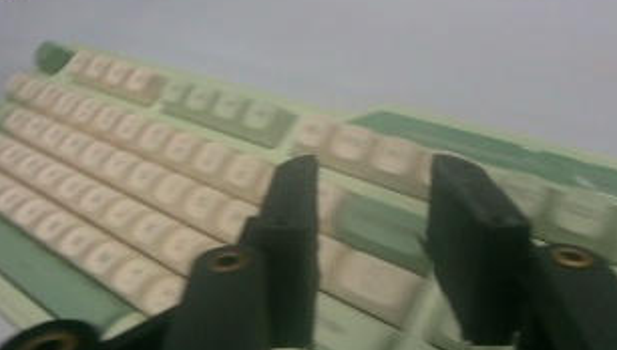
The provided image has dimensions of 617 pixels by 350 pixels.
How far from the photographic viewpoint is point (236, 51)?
1.004 ft

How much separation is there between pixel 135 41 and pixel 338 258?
0.922ft

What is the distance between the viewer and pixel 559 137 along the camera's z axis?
0.192m

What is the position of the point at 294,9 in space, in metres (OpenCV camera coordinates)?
(-0.009, -0.118, 0.319)

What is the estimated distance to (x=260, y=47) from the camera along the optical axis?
30.1cm

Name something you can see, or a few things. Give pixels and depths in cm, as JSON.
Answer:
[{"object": "keyboard", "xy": [117, 204], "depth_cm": 19.7}]

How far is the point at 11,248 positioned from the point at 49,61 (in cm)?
13.7

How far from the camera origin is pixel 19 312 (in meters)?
0.185

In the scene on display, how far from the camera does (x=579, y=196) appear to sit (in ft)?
0.423

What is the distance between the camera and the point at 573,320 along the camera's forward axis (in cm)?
5.5

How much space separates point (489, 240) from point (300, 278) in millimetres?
34

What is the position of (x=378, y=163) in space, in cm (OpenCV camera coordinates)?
(2.6, -0.4, 16.2)

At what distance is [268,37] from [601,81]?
20.4 cm

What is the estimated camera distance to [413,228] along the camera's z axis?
0.470 ft

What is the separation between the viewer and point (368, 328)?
0.435 feet

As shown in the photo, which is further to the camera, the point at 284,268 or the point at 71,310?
the point at 71,310

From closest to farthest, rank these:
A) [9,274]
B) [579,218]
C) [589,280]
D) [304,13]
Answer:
[589,280] < [579,218] < [9,274] < [304,13]

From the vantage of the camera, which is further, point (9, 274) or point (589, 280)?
point (9, 274)
